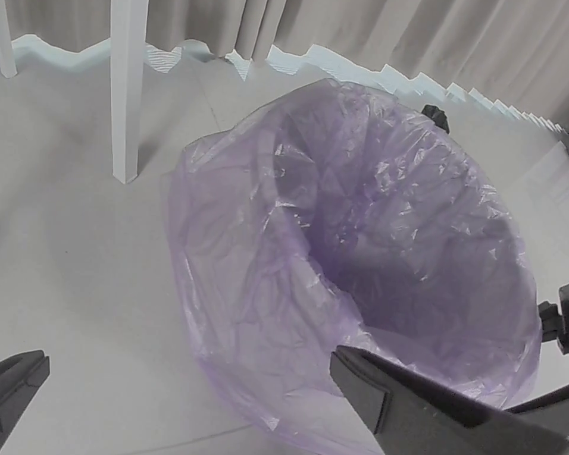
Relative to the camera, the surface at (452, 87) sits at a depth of 120.5 cm.
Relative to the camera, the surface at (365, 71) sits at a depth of 91.5 cm.
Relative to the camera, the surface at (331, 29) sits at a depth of 78.2 cm.
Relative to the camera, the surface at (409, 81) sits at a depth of 105.5 cm.
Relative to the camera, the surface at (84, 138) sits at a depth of 39.0 cm.
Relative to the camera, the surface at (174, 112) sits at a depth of 50.3 cm.
